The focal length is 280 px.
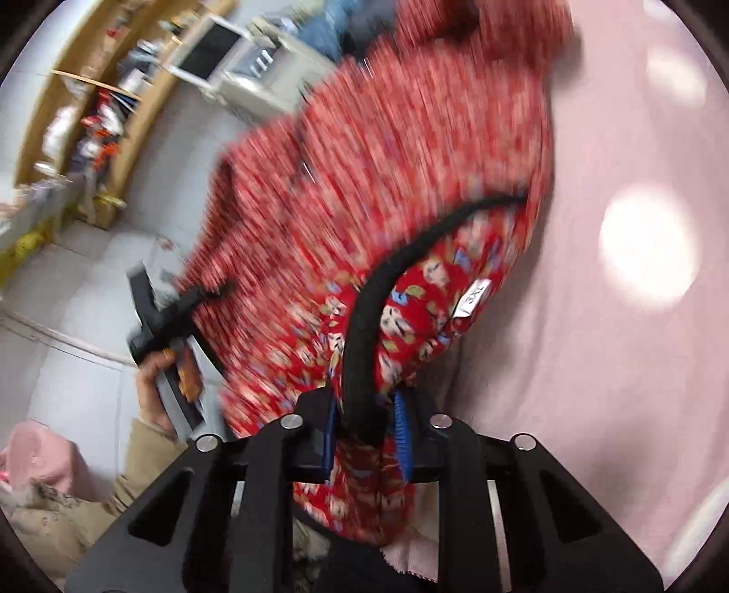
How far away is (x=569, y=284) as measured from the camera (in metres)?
0.145

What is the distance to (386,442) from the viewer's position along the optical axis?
0.096m

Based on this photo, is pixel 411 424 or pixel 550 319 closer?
pixel 411 424

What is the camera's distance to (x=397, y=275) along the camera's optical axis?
11.3 cm

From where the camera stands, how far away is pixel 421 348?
105mm

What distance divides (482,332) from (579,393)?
82 millimetres

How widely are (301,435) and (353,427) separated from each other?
0.022 meters

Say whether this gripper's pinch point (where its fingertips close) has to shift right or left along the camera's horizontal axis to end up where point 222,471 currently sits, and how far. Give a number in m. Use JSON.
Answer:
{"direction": "left", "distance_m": 0.039}

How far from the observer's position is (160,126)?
1.061 m

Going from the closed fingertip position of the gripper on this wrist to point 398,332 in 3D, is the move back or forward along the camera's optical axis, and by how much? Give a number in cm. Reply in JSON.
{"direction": "back", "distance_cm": 2.6}

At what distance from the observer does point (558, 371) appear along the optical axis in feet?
0.446

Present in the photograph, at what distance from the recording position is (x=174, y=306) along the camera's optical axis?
235 mm

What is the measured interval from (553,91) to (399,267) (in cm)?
26.0

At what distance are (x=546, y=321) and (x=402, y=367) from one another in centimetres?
11.4

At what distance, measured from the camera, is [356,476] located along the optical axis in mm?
96

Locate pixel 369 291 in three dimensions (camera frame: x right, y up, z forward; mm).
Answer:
(2, 2, 109)

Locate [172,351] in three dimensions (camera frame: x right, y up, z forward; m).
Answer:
(-0.188, -0.054, 0.228)

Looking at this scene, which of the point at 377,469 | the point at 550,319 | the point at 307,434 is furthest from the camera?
the point at 550,319

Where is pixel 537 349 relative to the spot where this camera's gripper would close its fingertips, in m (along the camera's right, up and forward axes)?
(0.108, 0.003, 0.022)

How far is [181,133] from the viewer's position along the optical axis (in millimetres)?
1166

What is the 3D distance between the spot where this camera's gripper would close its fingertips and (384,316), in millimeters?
38

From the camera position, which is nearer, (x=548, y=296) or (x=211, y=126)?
(x=548, y=296)

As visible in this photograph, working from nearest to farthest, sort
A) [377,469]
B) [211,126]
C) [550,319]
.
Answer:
[377,469] → [550,319] → [211,126]

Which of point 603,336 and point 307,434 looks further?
point 603,336

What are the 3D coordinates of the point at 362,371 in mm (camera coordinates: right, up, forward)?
(0, -26, 95)

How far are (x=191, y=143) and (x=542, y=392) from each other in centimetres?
182.6

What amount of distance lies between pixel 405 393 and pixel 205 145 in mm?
1778
